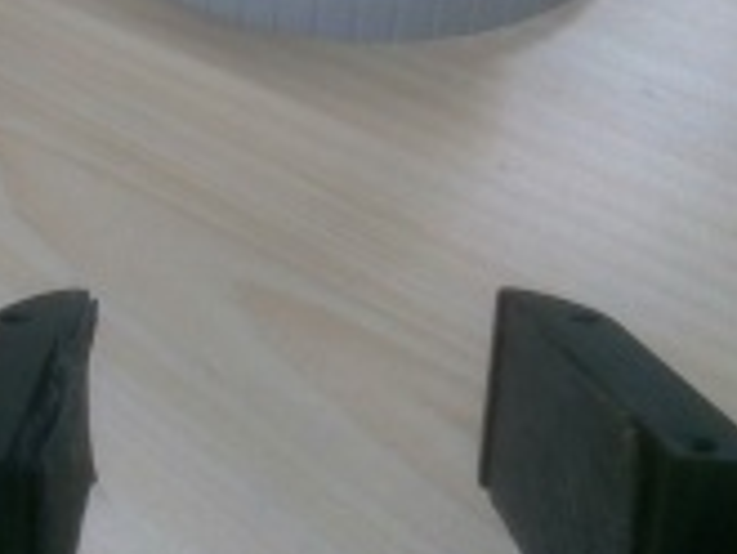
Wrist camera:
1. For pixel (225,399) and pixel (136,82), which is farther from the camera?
pixel (136,82)
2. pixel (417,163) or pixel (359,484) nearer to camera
pixel (359,484)
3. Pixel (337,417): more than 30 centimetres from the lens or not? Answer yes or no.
No.
